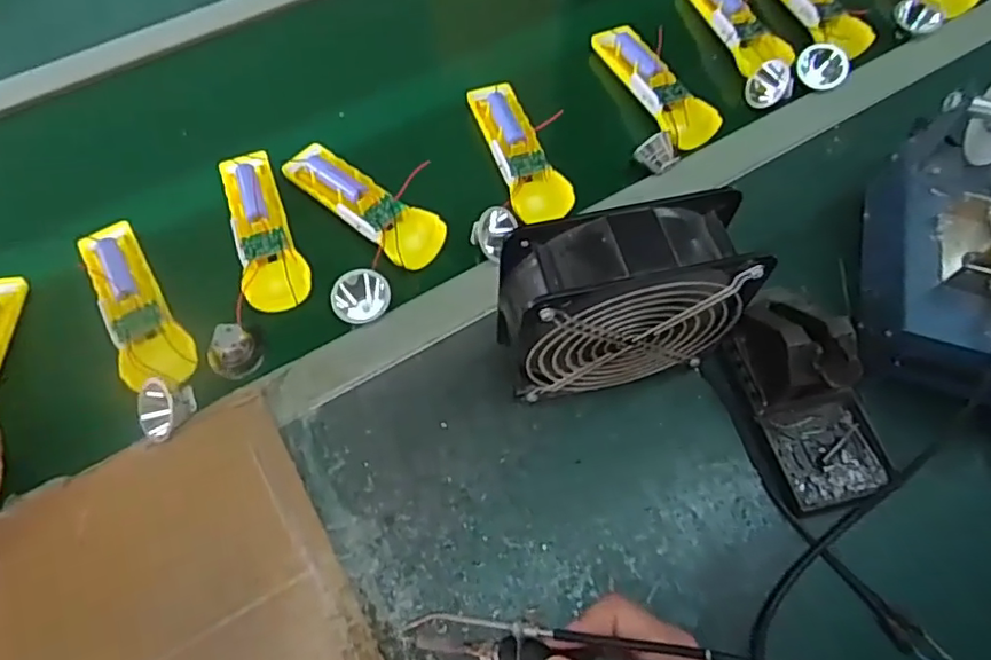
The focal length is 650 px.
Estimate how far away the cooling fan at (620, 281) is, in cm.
44.0
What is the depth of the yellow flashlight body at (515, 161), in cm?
60.5
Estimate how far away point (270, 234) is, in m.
0.549
